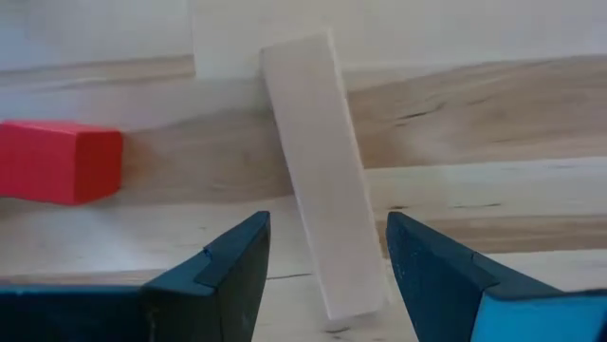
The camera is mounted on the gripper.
Seen from the wrist camera, the plain light-wood block at [304, 82] is offset from the fingertips by 1 cm to the left.
The end-effector-frame vertical offset from the gripper line to the plain light-wood block at [304, 82] comes out to 5 cm up.
The fingertips would draw even with the plain light-wood block at [304, 82] after a forward move of 4 cm.
Laterally, the red block at [60, 155] lies away from the gripper tips by 11 cm to the left.
The estimated depth of the red block at [60, 155] from the camera is 12 cm.
